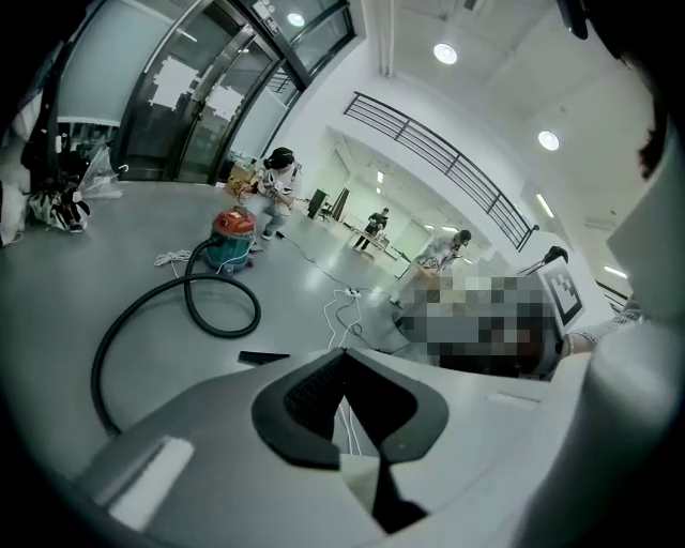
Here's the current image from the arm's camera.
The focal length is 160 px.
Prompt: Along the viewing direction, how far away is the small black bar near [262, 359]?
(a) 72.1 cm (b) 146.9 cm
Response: a

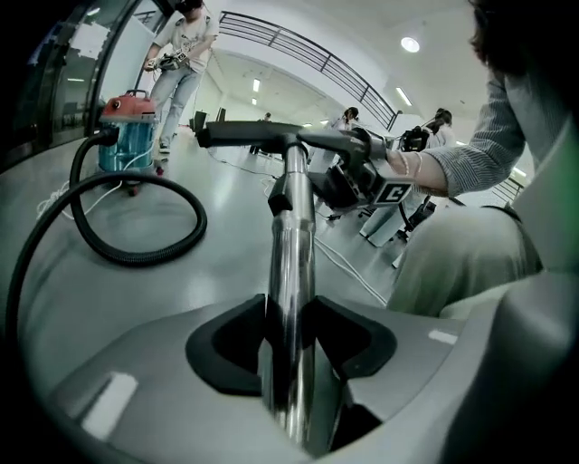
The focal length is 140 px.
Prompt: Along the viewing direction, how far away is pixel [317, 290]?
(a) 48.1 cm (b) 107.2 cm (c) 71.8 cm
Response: a

